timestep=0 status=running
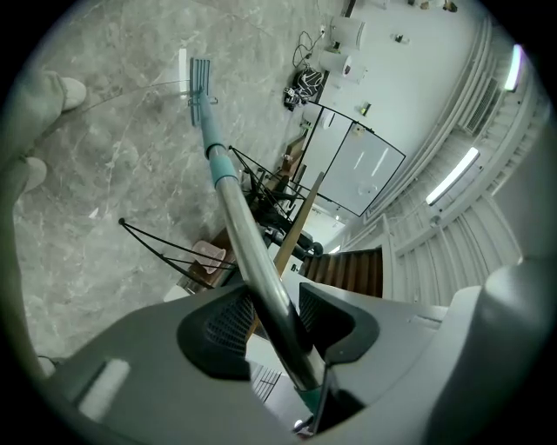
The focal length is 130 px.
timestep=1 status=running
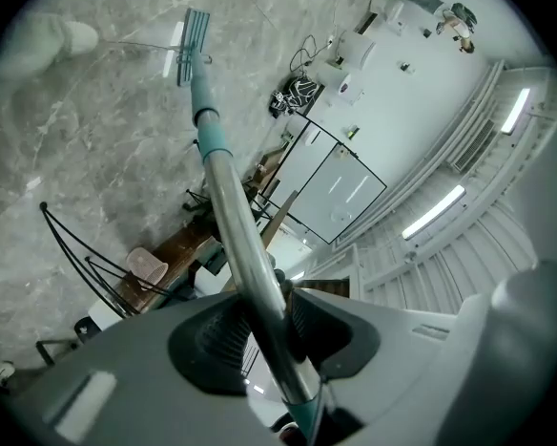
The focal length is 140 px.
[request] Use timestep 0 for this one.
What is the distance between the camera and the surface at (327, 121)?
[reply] The camera is 6.4 feet from the surface at (327, 121).
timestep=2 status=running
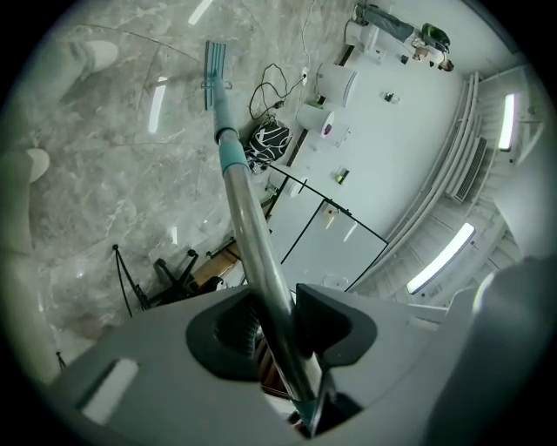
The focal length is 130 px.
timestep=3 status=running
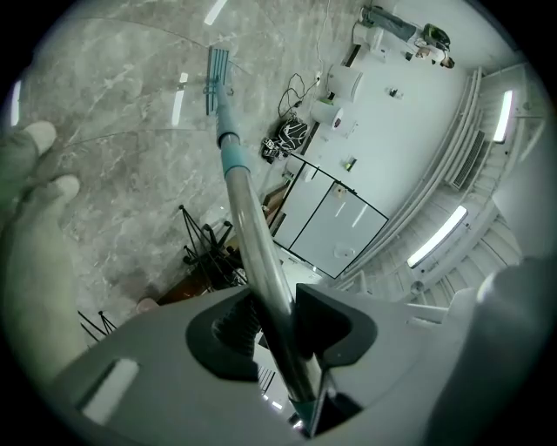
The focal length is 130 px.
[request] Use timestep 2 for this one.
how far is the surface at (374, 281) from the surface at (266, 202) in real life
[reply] That's roughly 9.2 feet.
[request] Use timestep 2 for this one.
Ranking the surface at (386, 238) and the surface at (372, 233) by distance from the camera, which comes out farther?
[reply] The farther one is the surface at (386, 238).
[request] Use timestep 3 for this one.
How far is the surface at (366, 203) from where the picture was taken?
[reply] Roughly 4.8 feet from the viewpoint.
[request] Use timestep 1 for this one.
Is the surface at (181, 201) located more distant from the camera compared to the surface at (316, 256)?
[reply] No
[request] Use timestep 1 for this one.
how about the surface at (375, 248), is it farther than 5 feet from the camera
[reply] Yes
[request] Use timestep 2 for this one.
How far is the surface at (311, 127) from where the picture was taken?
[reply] Maybe 5.2 feet.
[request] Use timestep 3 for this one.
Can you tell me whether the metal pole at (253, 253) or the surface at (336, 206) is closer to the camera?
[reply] Going with the metal pole at (253, 253).
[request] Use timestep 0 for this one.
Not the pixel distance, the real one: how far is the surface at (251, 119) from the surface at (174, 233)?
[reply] ~3.6 feet
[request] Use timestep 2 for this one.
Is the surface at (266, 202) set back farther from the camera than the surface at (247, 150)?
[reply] Yes
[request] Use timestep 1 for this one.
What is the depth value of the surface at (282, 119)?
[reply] Depth: 5.9 feet.
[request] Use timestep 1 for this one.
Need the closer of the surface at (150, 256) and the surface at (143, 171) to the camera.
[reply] The surface at (143, 171) sits closer.
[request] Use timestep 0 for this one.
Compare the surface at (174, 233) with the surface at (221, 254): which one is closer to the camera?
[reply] Going with the surface at (174, 233).
